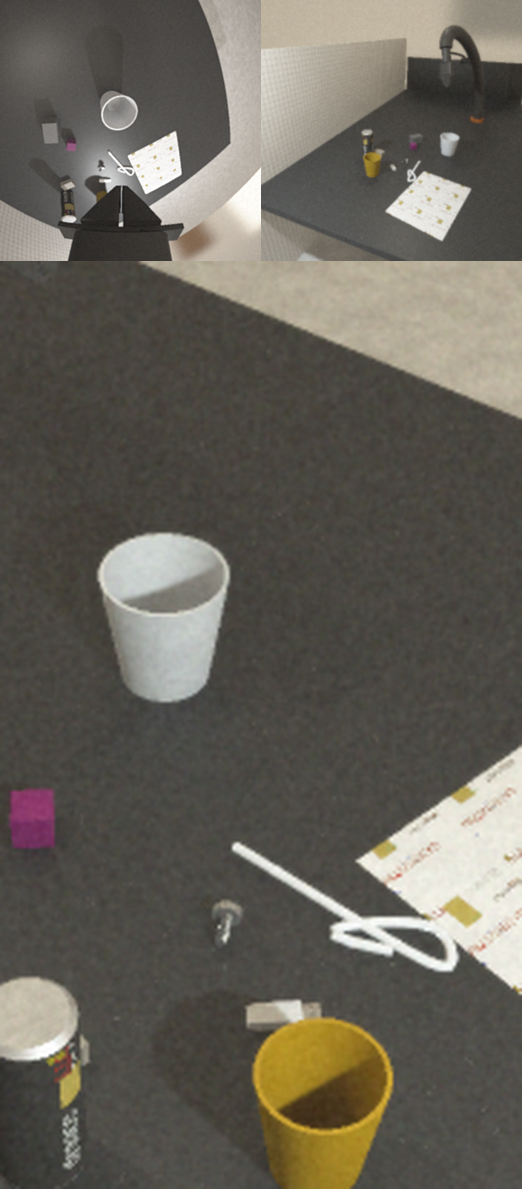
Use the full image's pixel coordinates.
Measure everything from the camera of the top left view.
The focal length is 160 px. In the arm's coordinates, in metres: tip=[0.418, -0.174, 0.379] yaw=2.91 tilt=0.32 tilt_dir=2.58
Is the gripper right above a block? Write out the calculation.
Block: pixel (50, 130)
Where the gripper would land: (87, 97)
Gap right in the image ≈ -0.115 m
Gap up in the image ≈ -0.068 m
Image right, in the arm's axes = (cos(yaw), sin(yaw)) = (cos(2.91), sin(2.91)) = (-0.973, 0.230)
Image up, in the arm's axes = (-sin(yaw), cos(yaw)) = (-0.230, -0.973)
Move = gap right × image right + gap up × image up = -0.115 × (-0.973, 0.230) + (-0.068) × (-0.230, -0.973) = (0.128, 0.040) m
New position = tip + move = (0.418, -0.174) + (0.128, 0.040) = (0.546, -0.134) m
Distance to move = √(0.128² + 0.040²) = 0.134 m
Lined up (within 0.02 m)? 0.134 ≥ 0.02, so no
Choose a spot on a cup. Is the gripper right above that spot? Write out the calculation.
Cup: pixel (117, 110)
Where the gripper would land: (87, 97)
Gap right in the image ≈ 0.083 m
Gap up in the image ≈ -0.046 m
Image right, in the arm's axes = (cos(yaw), sin(yaw)) = (cos(2.91), sin(2.91)) = (-0.973, 0.230)
Image up, in the arm's axes = (-sin(yaw), cos(yaw)) = (-0.230, -0.973)
Move = gap right × image right + gap up × image up = 0.083 × (-0.973, 0.230) + (-0.046) × (-0.230, -0.973) = (-0.070, 0.064) m
New position = tip + move = (0.418, -0.174) + (-0.070, 0.064) = (0.348, -0.110) m
Distance to move = √((-0.070)² + 0.064²) = 0.095 m
Lined up (within 0.02 m)? 0.095 ≥ 0.02, so no
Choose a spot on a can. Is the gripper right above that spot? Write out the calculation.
Can: pixel (67, 206)
Where the gripper would land: (87, 97)
Gap right in the image ≈ -0.129 m
Gap up in the image ≈ -0.352 m
Image right, in the arm's axes = (cos(yaw), sin(yaw)) = (cos(2.91), sin(2.91)) = (-0.973, 0.230)
Image up, in the arm's axes = (-sin(yaw), cos(yaw)) = (-0.230, -0.973)
Move = gap right × image right + gap up × image up = -0.129 × (-0.973, 0.230) + (-0.352) × (-0.230, -0.973) = (0.206, 0.313) m
New position = tip + move = (0.418, -0.174) + (0.206, 0.313) = (0.624, 0.139) m
Distance to move = √(0.206² + 0.313²) = 0.375 m
Lined up (within 0.02 m)? 0.375 ≥ 0.02, so no
